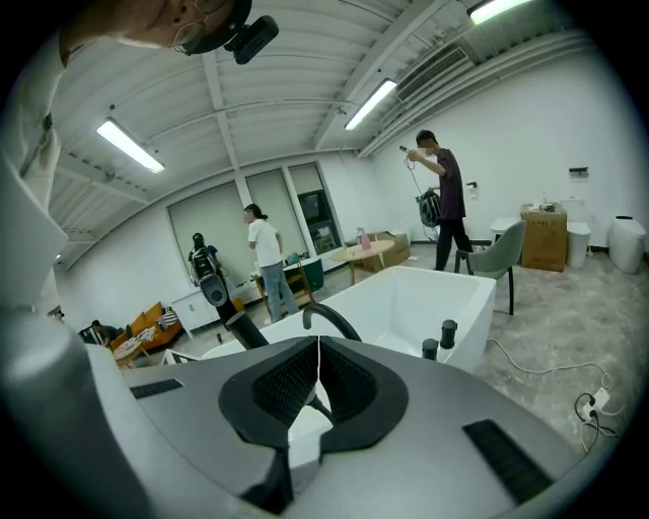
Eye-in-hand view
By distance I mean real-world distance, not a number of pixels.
how far between the spot at <397, 268> and the spot at <363, 274>
A rough figure will do.
=> 1.6 m
how far between the spot at <429, 281> and the spot at <384, 204>
A rough figure will do.
=> 3.3 m
how far between the spot at <352, 290> and the spot at <237, 163>
A rough figure will do.
=> 2.8 m
Depth-wise, which is further back, the spot at <352, 290> or the spot at <253, 274>?
=> the spot at <253, 274>
Estimate the distance from the camera to the spot at <237, 163>. A rough figure will do.
=> 2.2 m
What's the extra depth of the spot at <384, 204> beyond the spot at <429, 281>? A rough figure will do.
=> 2.7 m
Distance from camera to the spot at <397, 268>: does it exceed 2 m?
=> no
what depth is the spot at <363, 274> at
A rough figure will do.
=> 2.6 m
